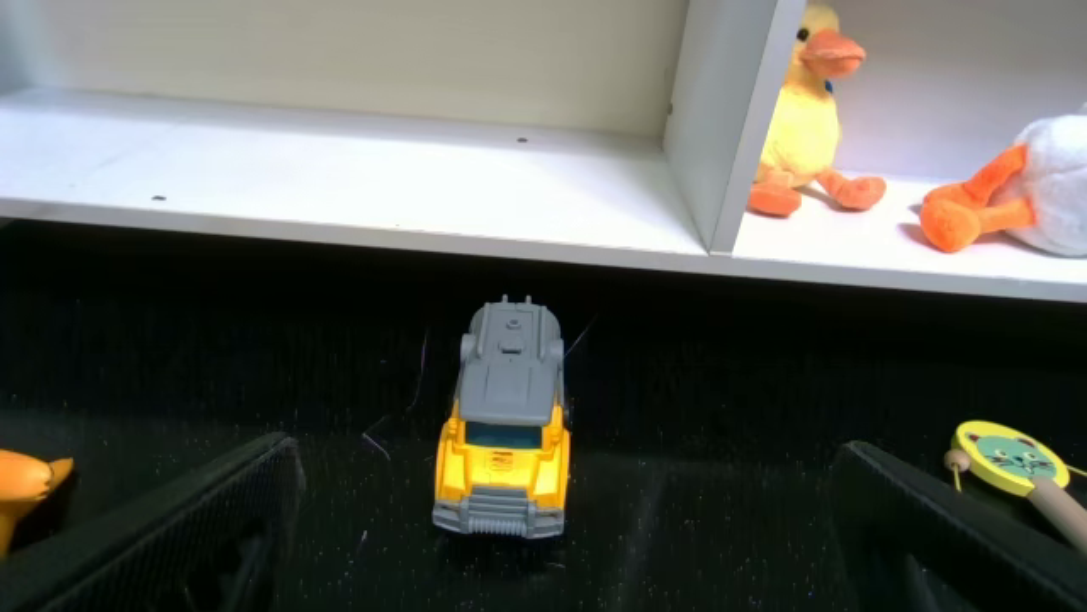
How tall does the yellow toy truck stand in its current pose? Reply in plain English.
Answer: I'd say 2.9 in.
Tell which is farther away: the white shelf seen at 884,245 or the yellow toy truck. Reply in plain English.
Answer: The white shelf is the more distant one.
